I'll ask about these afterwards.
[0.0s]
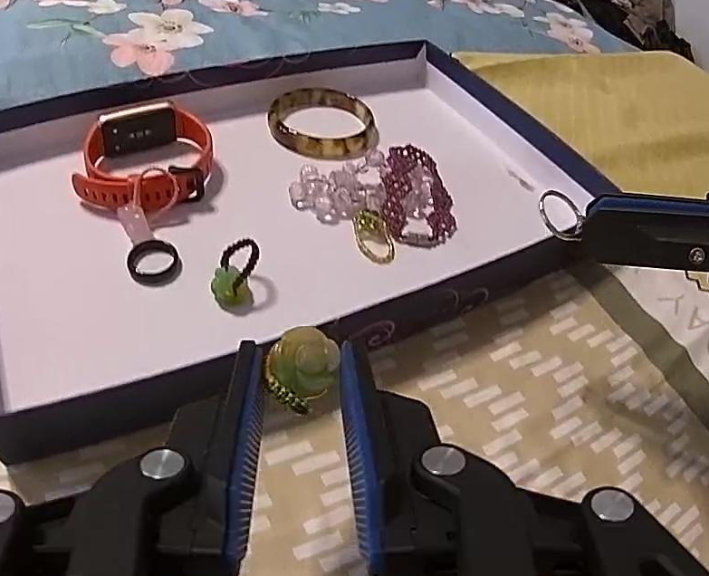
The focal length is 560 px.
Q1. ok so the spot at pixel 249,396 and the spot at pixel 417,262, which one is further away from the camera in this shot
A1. the spot at pixel 417,262

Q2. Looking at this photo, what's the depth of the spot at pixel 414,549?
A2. 0.073 metres

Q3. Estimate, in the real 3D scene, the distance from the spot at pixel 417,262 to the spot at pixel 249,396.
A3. 0.160 metres

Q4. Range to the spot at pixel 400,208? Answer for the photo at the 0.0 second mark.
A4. 0.269 metres

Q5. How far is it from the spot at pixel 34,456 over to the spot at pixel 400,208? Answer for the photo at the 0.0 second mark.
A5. 0.195 metres

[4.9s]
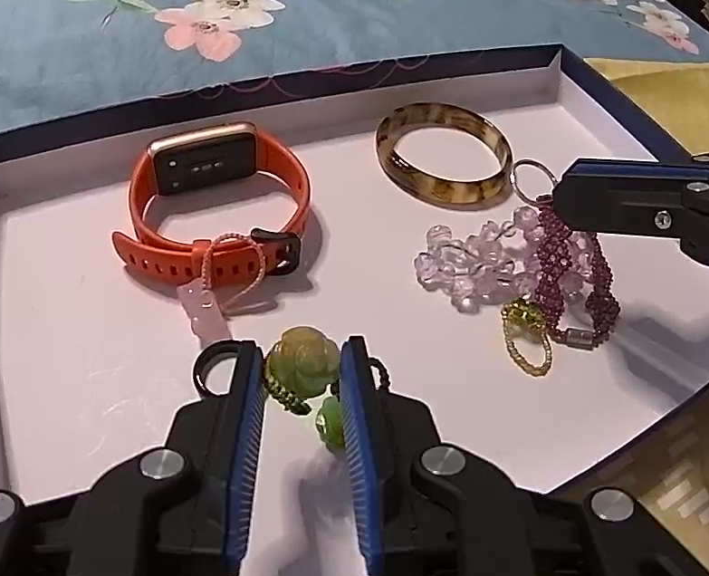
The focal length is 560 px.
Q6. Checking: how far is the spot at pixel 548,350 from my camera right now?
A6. 0.185 metres

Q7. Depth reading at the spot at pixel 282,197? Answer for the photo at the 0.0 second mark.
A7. 0.269 metres

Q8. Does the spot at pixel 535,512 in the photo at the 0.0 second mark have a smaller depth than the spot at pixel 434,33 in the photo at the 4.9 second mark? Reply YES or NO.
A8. YES

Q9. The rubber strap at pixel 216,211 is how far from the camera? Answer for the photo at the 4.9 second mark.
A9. 0.208 metres

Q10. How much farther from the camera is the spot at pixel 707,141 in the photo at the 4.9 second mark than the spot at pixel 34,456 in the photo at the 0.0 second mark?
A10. 0.133 metres

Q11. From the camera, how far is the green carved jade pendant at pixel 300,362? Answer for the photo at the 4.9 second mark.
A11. 0.125 metres

